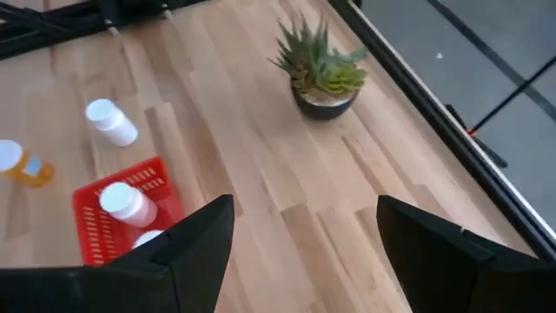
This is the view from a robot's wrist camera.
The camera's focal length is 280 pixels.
| the basket at pixel 107,235 gripper-relative location (mm; positive means left and up and forward) | +233, -162, +202 |
| gripper nearer the small pill bottle at pixel 124,201 vs the orange-bodied bottle at pixel 23,168 | small pill bottle |
| gripper move to the small spiky green potted plant at pixel 327,76 (L/R, U/D, F/B) (mm; positive means left and up and forward) | -51, +22, +311 |
| the all-white cylindrical bottle at pixel 107,116 camera depth (mm) | 374 |
| the all-white cylindrical bottle at pixel 107,116 left-right relation to gripper | left |
